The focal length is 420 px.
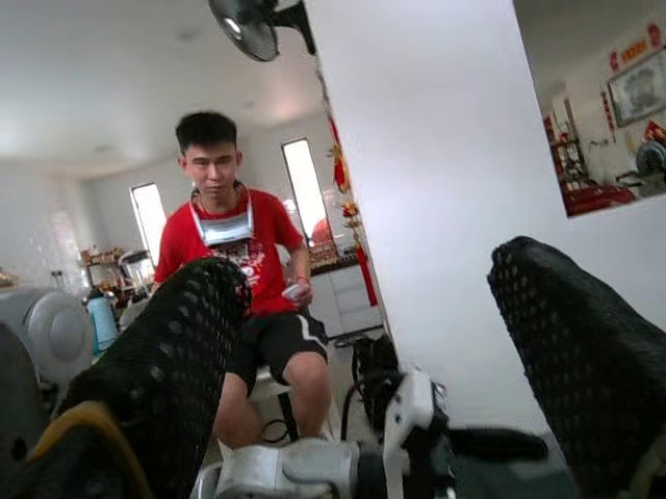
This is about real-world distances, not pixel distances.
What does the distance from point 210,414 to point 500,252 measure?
0.071 metres

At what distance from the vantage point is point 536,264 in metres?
0.082

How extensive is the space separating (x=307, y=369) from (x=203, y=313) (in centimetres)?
95.4

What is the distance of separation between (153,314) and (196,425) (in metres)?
0.020

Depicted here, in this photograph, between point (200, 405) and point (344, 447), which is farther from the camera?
point (344, 447)

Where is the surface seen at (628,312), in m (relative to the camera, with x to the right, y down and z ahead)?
(0.047, 0.011, 0.067)

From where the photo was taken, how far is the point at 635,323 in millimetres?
64

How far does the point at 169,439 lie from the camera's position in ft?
0.207

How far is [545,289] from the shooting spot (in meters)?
0.077

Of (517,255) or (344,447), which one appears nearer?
(517,255)

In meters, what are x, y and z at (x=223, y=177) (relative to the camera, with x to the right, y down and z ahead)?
(-0.270, -0.162, 1.038)

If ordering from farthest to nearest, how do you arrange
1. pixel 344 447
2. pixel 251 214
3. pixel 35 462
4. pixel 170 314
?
pixel 251 214 > pixel 344 447 > pixel 170 314 > pixel 35 462

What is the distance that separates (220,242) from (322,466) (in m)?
0.896

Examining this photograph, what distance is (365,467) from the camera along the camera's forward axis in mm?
306

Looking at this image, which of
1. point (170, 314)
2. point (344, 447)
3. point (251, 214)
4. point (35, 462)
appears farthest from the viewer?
point (251, 214)

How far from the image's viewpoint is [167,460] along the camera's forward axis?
6.3 cm

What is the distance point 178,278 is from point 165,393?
0.090ft

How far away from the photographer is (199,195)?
3.625 feet

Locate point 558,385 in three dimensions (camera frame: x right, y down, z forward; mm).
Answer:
(39, 25, 73)

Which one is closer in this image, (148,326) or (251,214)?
(148,326)

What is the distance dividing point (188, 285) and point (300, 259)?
1165mm

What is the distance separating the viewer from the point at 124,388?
0.190 ft

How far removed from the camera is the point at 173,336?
70mm
